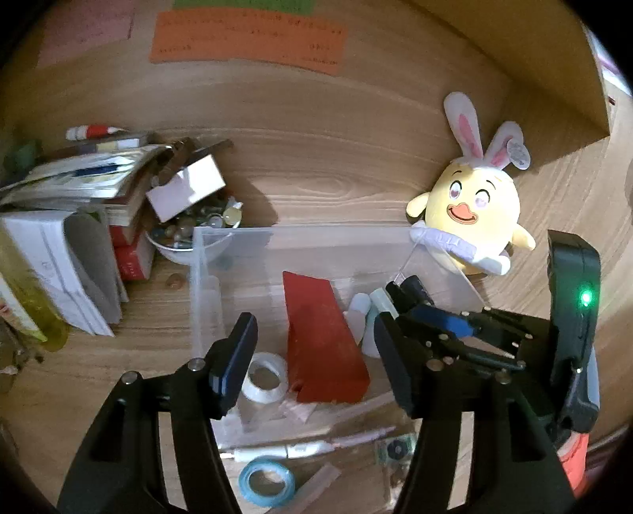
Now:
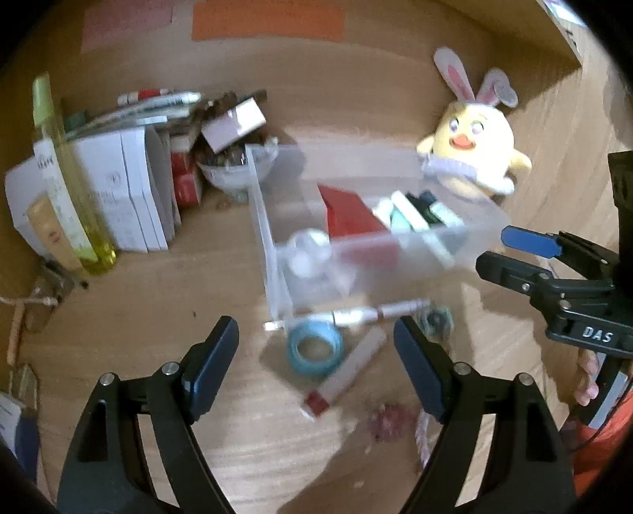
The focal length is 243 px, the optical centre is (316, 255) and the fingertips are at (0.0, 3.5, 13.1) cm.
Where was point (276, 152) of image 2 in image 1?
[231, 234]
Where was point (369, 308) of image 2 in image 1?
[327, 437]
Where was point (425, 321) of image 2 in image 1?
[385, 451]
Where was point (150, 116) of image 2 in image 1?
[81, 183]
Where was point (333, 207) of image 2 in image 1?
[296, 305]
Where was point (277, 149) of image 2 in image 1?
[233, 231]
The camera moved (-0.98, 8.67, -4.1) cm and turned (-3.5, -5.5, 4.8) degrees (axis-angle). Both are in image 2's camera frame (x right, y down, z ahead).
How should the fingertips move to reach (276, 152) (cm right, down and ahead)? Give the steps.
Same point in image 1: (231, 234)
Lens distortion: too large to triangulate
Estimated depth ≈ 24.3 cm
Right of the camera ≈ -4.3 cm
Down from the camera ≈ -11.1 cm
From the fingertips = (right, down, depth) − fingertips = (-4.3, -11.1, 24.3) − (0.0, 3.5, 13.1) = (-4.3, -14.6, 11.2) cm
Would closing now pinch that exact spot? no
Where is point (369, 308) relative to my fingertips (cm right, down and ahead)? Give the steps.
Same point in image 1: (327, 437)
Lens distortion: too large to triangulate
Estimated depth ≈ 20.2 cm
Right of the camera ≈ 4.6 cm
Down from the camera ≈ 4.5 cm
From the fingertips = (right, down, depth) − fingertips = (4.6, 4.5, 20.2) − (0.0, 3.5, 13.1) = (4.6, 1.0, 7.1) cm
Would closing now pinch that exact spot? no
